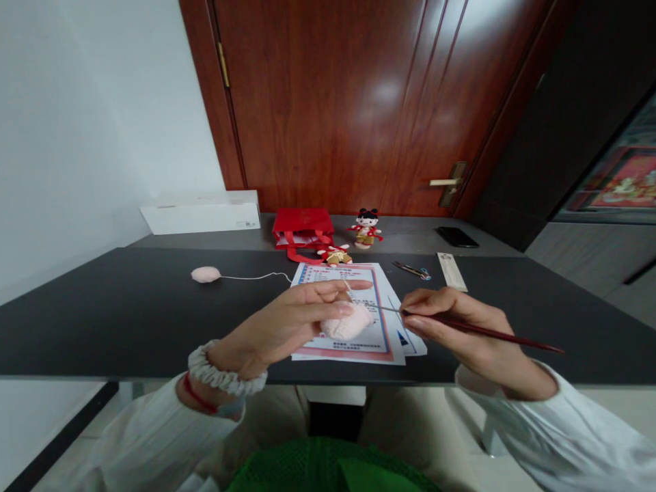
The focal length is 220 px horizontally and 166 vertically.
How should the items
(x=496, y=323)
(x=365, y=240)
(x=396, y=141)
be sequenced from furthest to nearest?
1. (x=396, y=141)
2. (x=365, y=240)
3. (x=496, y=323)

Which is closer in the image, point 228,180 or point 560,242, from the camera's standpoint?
point 560,242

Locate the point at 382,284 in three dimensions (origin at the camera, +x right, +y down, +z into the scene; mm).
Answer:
(123, 115, 496)

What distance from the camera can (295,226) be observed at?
0.65 metres

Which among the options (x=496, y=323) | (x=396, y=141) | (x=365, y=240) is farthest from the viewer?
(x=396, y=141)

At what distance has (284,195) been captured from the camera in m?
0.94

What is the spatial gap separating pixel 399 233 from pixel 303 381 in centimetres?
66.6

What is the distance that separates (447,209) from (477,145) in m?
0.34

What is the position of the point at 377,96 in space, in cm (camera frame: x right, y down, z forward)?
(16.5, -66.5, 71.1)

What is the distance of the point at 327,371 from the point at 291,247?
15.56 inches

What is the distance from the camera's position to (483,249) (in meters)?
0.69

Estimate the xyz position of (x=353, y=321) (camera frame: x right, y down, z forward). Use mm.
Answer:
(22, 87, 192)

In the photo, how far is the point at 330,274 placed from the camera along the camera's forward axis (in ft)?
1.73

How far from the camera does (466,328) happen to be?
0.17m

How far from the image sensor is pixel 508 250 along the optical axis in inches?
26.97

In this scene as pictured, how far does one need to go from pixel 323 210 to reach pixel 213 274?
44.2 cm

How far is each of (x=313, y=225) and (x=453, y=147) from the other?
0.68 meters

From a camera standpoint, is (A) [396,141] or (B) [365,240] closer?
(B) [365,240]

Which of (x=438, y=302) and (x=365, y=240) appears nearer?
(x=438, y=302)

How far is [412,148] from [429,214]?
37.3cm

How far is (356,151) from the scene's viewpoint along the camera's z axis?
0.82 metres

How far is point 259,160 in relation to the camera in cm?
84.2

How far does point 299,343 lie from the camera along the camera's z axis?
0.21 meters
